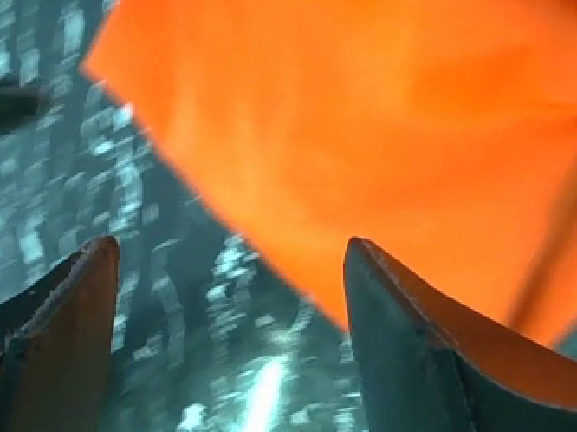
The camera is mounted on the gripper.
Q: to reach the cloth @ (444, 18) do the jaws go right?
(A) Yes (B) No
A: A
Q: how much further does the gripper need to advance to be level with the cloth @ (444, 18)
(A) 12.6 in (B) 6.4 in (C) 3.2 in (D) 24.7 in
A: C
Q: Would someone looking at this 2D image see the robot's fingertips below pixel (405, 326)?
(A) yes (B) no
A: B
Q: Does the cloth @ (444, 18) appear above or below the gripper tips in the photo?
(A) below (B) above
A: B
